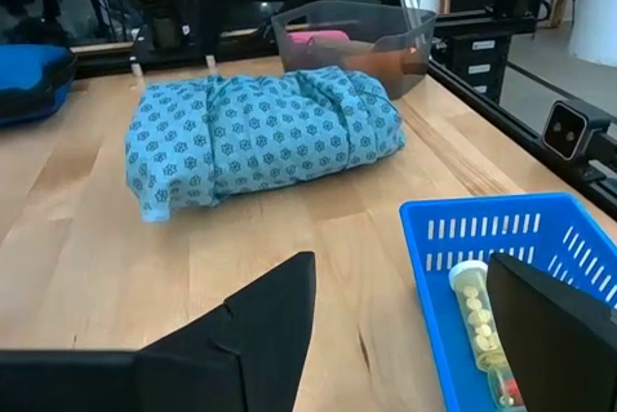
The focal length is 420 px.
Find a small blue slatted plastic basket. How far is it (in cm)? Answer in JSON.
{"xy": [535, 226], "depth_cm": 29.3}
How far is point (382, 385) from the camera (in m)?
0.250
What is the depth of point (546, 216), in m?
0.289
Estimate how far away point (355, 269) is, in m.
0.325
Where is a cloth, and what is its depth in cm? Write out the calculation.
Position in the image: (240, 134)
Opposite edges: (127, 161), (383, 90)
Size in the image = sqrt((383 - 127)^2 + (161 - 90)^2) = 266 px
True size ≈ 24.3 cm
Depth = focal length * true size / size in the image = 420 * 24.3 / 266 = 38.4 cm
